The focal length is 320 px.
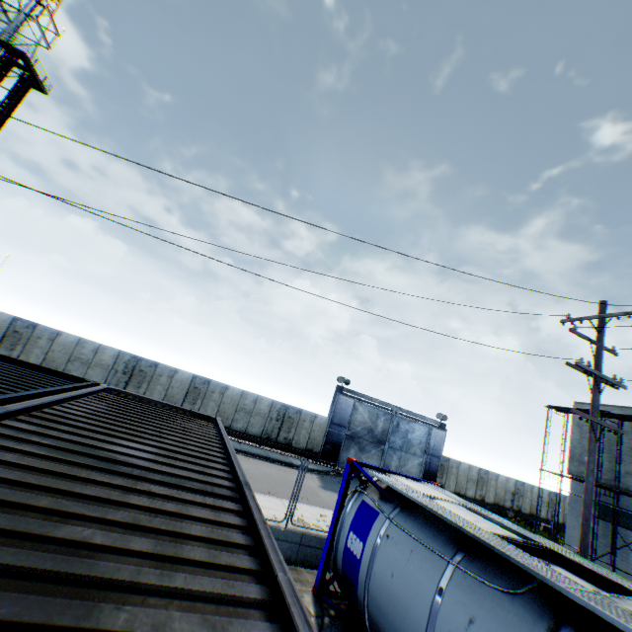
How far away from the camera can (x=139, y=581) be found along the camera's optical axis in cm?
158

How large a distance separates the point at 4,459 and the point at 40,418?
59.4 inches

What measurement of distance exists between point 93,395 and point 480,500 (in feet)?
114

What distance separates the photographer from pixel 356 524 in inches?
271

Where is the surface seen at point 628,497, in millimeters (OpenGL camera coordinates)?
(18560, -10761, -18766)

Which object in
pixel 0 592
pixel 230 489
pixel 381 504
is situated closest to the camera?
pixel 0 592

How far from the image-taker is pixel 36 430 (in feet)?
10.3

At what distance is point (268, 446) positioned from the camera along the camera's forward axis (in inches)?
922

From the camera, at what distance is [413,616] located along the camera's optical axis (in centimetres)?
483

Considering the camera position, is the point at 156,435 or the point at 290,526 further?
the point at 290,526

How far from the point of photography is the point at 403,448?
2741 cm

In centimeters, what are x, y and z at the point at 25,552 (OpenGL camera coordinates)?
(-140, -114, -152)

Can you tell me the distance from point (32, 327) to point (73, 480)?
76.4ft

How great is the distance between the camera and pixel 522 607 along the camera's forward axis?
12.6 feet

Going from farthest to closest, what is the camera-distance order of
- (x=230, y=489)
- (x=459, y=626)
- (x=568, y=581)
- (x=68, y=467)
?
(x=459, y=626)
(x=568, y=581)
(x=230, y=489)
(x=68, y=467)

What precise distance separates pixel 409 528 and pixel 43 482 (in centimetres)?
578

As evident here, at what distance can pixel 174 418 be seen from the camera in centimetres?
621

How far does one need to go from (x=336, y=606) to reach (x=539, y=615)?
4.54m

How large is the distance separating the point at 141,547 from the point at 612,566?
26.8 meters

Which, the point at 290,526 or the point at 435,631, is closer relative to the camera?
the point at 435,631

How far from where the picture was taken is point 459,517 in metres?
5.37

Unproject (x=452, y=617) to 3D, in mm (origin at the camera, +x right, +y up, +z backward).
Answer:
(1873, -4132, -4328)

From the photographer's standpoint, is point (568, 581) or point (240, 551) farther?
point (568, 581)
